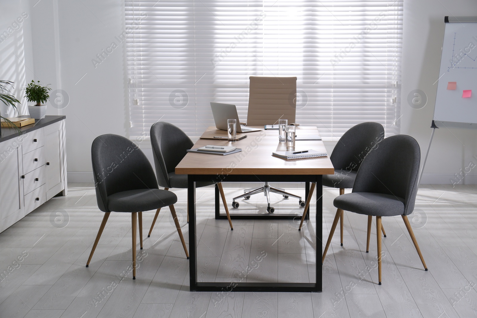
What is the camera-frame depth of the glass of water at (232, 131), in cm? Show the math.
Opposite edges: (231, 119), (231, 141)
True size across the view: about 17.3 cm
Size in the image = 141 - 119 = 22 px
Focal length: about 430 px
Depth = focal length * true size / size in the image = 430 * 17.3 / 22 = 338.1 cm
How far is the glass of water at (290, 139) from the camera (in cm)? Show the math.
Opposite edges: (290, 124), (290, 150)
True size across the view: about 18.7 cm
Size in the image = 150 - 124 = 26 px
Depth = focal length * true size / size in the image = 430 * 18.7 / 26 = 309.3 cm
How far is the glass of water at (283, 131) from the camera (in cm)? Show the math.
Opposite edges: (283, 119), (283, 141)
True size across the view: about 17.5 cm
Size in the image = 141 - 119 = 22 px
Depth = focal length * true size / size in the image = 430 * 17.5 / 22 = 342.0 cm
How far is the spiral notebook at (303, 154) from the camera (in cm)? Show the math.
Opposite edges: (274, 155), (326, 152)
True size across the view: about 34.0 cm
Size in the image = sqrt((326 - 274)^2 + (155 - 152)^2) = 52 px
Depth = focal length * true size / size in the image = 430 * 34.0 / 52 = 281.2 cm
